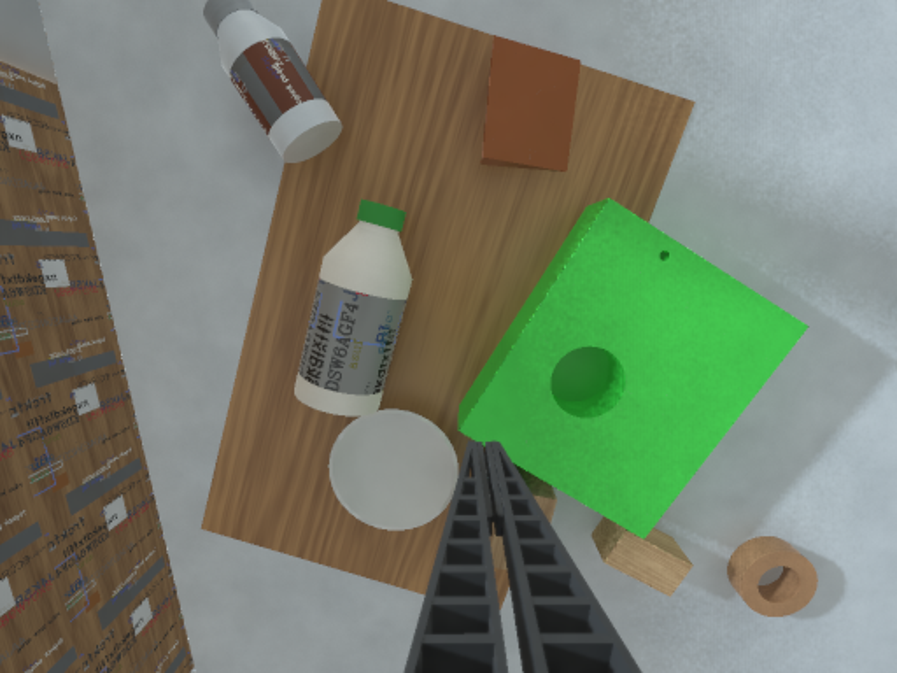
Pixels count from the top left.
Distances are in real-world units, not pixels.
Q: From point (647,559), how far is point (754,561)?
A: roughly 90 mm
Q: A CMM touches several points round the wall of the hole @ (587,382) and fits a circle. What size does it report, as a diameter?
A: roughly 48 mm
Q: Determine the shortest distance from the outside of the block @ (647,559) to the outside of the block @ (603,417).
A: roughly 7 mm
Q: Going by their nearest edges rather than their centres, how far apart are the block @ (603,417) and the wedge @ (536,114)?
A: roughly 27 mm
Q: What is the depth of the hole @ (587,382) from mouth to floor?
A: roughly 33 mm
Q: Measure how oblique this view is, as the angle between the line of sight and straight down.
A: roughly 11°
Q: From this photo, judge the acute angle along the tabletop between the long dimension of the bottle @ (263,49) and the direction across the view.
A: roughly 58°
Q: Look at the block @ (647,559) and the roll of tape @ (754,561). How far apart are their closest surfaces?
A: roughly 51 mm
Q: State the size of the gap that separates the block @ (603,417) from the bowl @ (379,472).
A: roughly 17 mm
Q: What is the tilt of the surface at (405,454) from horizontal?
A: roughly 0°
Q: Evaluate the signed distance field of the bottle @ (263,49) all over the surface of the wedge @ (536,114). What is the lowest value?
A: roughly 93 mm
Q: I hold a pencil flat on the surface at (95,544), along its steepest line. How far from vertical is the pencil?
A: roughly 0°
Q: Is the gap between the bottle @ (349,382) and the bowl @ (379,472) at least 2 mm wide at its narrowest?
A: yes
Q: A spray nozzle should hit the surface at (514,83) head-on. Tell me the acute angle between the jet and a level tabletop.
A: roughly 67°
